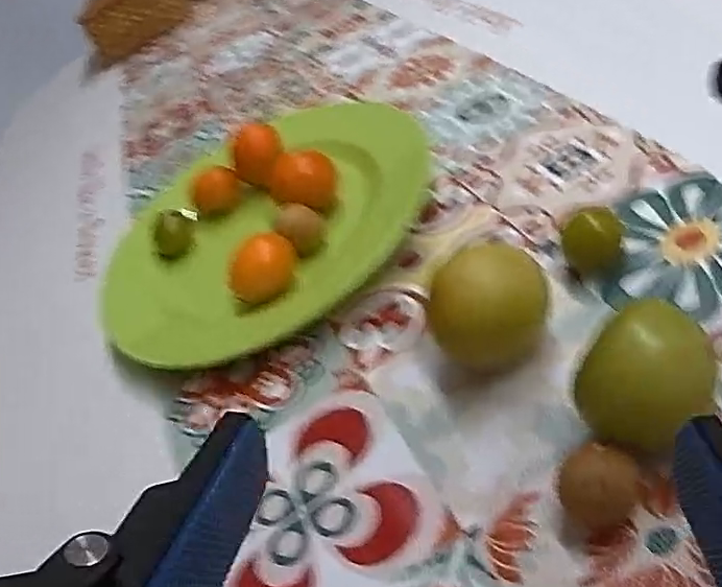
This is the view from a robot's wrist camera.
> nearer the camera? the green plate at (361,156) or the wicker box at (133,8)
the green plate
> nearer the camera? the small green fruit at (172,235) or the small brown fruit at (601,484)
the small brown fruit
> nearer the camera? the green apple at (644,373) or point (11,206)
the green apple at (644,373)
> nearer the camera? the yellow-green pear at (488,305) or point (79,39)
the yellow-green pear at (488,305)
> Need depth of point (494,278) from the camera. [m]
0.227 m
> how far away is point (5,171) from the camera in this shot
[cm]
77.8 cm
